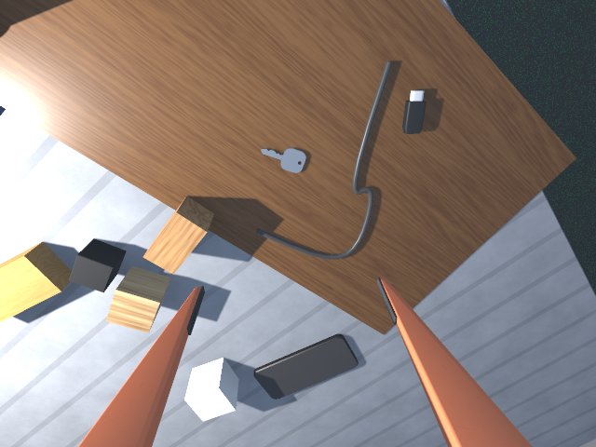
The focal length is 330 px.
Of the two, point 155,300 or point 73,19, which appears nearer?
point 73,19

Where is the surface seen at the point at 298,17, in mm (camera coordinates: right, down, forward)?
(0, -190, 303)

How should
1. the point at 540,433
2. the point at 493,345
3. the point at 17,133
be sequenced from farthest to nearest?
1. the point at 540,433
2. the point at 493,345
3. the point at 17,133

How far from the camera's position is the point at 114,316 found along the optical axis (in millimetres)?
373

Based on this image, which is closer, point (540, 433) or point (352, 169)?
point (352, 169)

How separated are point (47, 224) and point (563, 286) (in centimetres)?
67.9

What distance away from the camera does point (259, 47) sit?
0.311 meters

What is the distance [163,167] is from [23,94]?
0.138m

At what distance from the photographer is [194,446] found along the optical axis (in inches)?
22.06

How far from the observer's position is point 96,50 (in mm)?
302

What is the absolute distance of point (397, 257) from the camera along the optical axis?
1.396 ft

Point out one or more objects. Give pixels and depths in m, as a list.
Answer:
- key [288,158]: 0.355 m
- plug [413,113]: 0.337 m
- block [180,236]: 0.336 m
- phone [306,367]: 0.489 m

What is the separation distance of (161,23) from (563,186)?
5.542 feet

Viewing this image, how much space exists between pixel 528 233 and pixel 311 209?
0.289 m

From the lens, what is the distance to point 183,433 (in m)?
0.544

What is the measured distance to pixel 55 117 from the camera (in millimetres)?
323

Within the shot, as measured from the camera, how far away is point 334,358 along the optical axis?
0.486 metres

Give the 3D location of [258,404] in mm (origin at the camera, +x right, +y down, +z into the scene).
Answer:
(-64, 291, 528)
